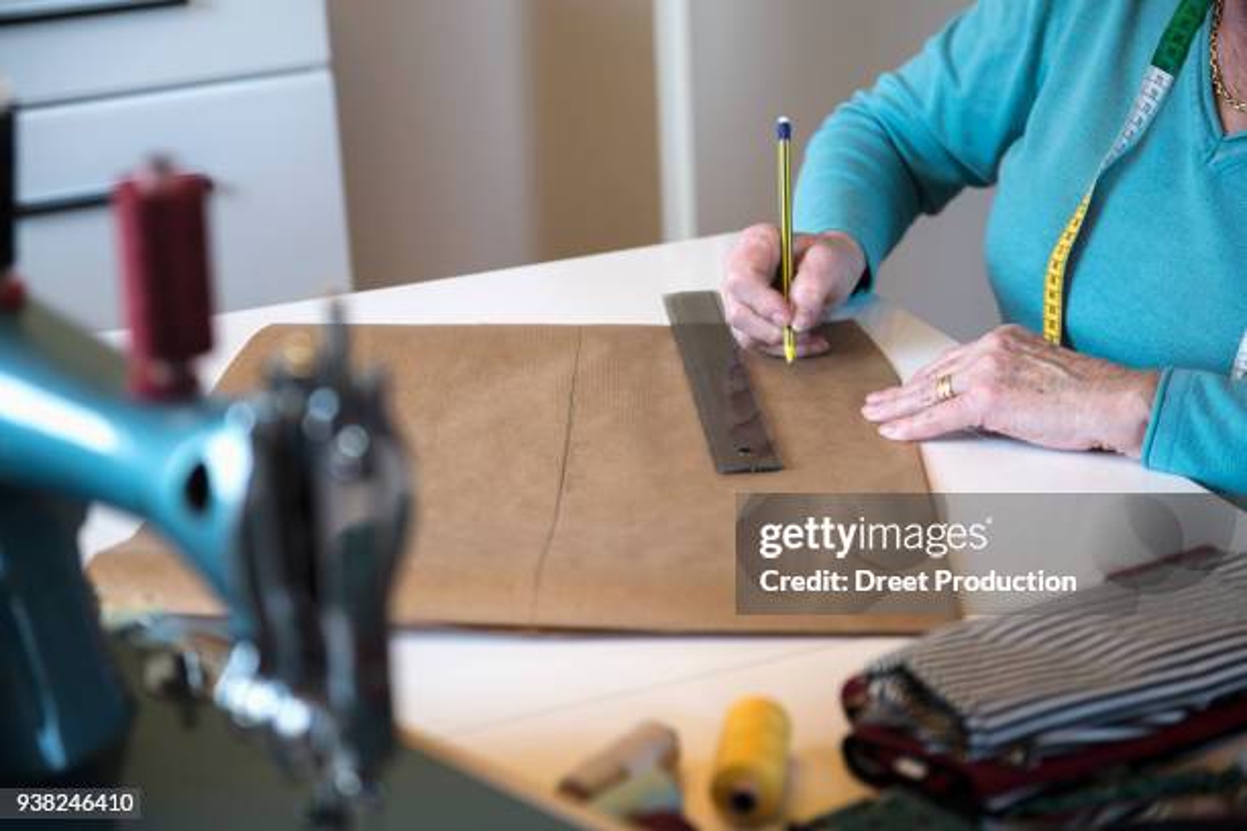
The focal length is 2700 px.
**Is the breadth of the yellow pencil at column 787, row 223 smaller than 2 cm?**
yep

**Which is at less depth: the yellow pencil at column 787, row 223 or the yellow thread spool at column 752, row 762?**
Of the yellow pencil at column 787, row 223 and the yellow thread spool at column 752, row 762, the lower depth value goes to the yellow thread spool.

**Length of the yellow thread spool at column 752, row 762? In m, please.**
The longest visible dimension of the yellow thread spool at column 752, row 762 is 0.07 m.

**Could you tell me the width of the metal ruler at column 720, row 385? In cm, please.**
To grasp the metal ruler at column 720, row 385, the gripper must open about 4 cm.

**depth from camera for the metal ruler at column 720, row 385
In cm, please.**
In camera coordinates, the metal ruler at column 720, row 385 has a depth of 186 cm.

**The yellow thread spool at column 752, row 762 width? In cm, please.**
Measured across, the yellow thread spool at column 752, row 762 comes to 4 cm.

